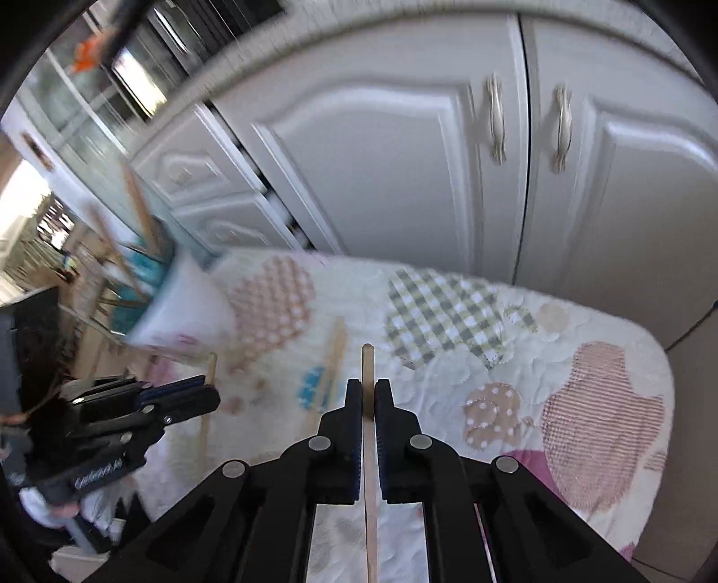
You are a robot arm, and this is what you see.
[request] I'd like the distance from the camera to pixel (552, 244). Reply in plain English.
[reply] That's 328 mm.
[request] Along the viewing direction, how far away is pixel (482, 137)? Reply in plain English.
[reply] Estimated at 242 mm.
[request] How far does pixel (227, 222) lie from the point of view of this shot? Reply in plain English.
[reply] It's about 591 mm away.
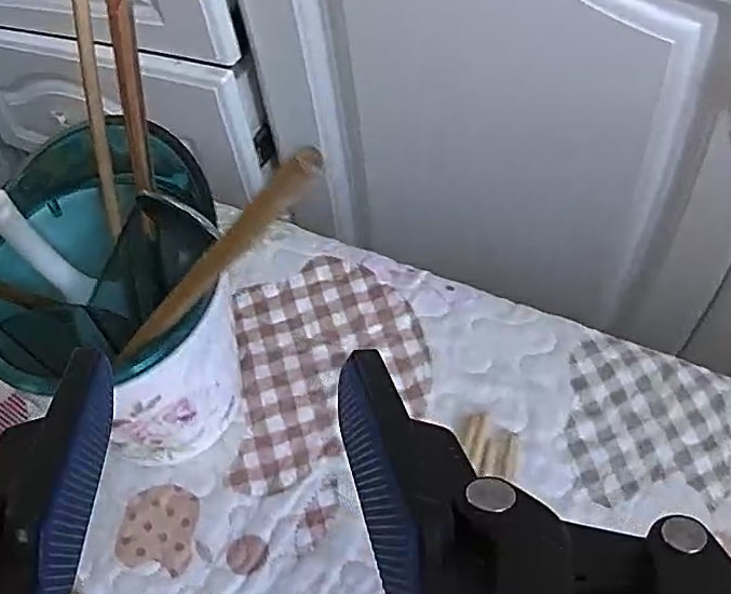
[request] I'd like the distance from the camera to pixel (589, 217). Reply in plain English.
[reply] That's 528 mm.
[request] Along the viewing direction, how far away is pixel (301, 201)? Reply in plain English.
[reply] Estimated at 694 mm.
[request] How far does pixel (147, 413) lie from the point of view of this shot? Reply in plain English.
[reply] It's about 265 mm away.
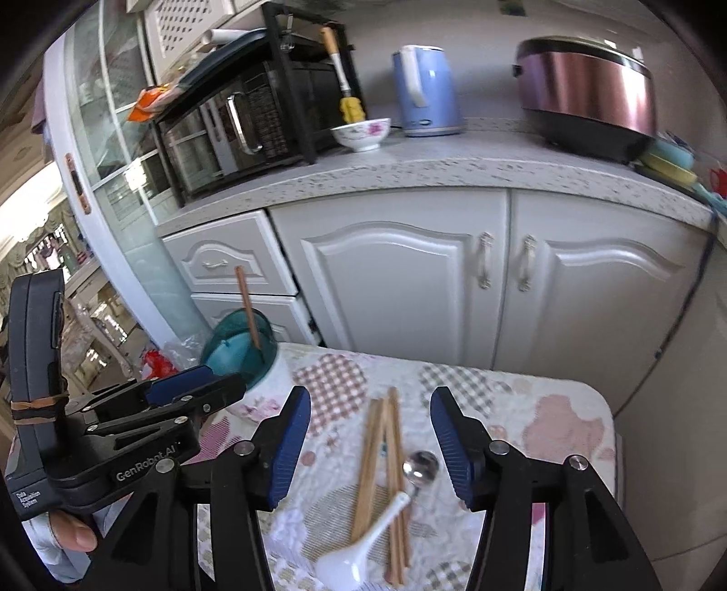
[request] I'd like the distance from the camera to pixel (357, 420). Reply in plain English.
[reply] That's 360 mm.
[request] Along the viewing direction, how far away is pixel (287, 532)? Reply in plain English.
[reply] Estimated at 254 mm.
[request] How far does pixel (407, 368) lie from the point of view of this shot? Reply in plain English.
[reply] It's about 405 mm away.
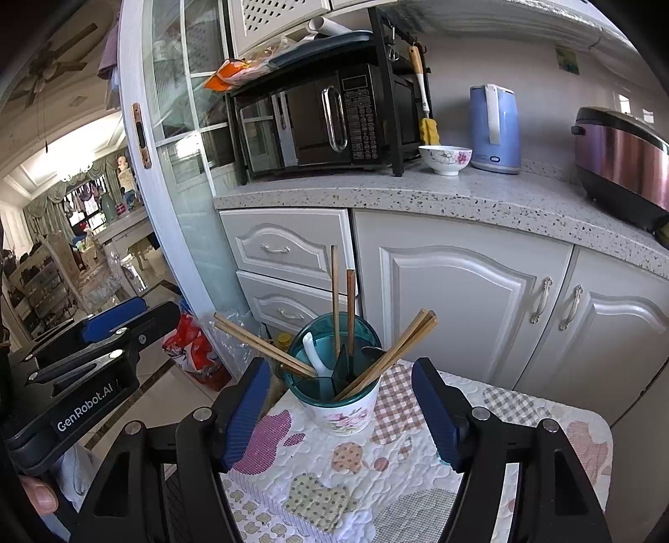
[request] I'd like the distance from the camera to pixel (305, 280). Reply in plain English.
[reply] That's 679 mm.
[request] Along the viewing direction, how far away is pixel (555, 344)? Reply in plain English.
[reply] Estimated at 401 mm.
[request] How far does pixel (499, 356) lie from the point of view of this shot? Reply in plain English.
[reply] It's about 505 mm away.
